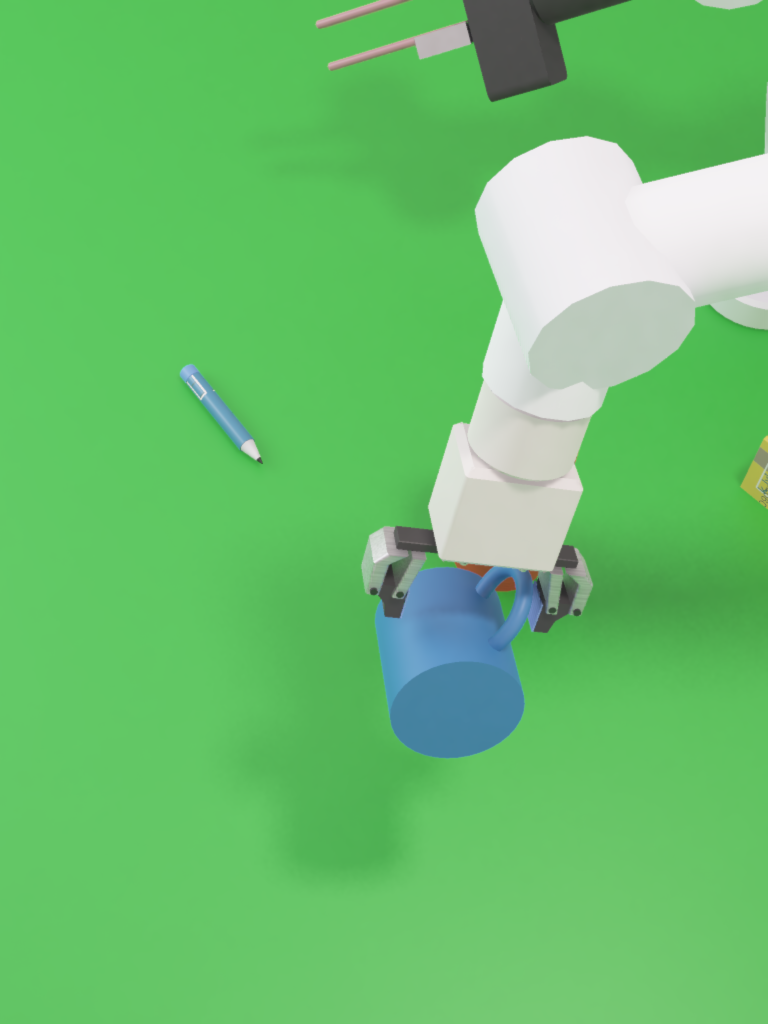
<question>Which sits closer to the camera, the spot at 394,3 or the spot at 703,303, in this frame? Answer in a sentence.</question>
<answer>The spot at 703,303 is the nearer one.</answer>
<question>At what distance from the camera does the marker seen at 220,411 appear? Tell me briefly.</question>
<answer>Close to 126.4 cm.</answer>
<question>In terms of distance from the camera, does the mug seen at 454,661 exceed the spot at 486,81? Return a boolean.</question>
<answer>false</answer>
